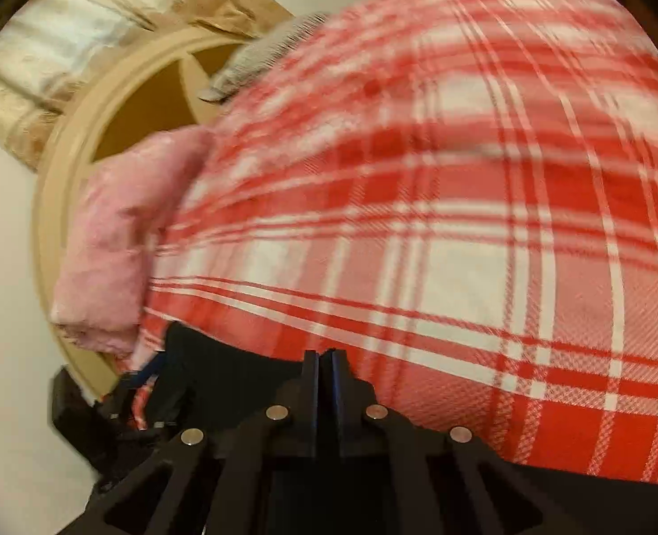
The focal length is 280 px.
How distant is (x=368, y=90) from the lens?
0.26m

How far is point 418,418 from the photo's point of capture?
0.341ft

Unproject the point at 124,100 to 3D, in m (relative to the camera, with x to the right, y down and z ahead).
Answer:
(-0.707, -0.609, 0.626)

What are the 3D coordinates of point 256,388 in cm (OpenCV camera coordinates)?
(-4.7, 7.9, 16.2)

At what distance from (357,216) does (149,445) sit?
25.7 centimetres

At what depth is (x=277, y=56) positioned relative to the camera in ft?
2.39

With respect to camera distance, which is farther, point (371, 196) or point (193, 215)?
point (193, 215)

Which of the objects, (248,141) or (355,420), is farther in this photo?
(248,141)

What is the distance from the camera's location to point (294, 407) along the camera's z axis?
0.08 meters

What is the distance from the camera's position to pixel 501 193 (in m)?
0.12

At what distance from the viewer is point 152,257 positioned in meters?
0.46

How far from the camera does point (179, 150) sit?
0.52 metres

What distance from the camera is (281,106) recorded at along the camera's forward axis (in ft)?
1.33

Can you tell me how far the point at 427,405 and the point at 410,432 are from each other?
45 millimetres

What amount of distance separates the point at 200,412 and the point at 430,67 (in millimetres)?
388

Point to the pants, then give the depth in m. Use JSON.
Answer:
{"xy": [229, 371], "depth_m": 0.186}

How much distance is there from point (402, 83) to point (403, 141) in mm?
99

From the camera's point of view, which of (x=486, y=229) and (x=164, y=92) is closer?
(x=486, y=229)
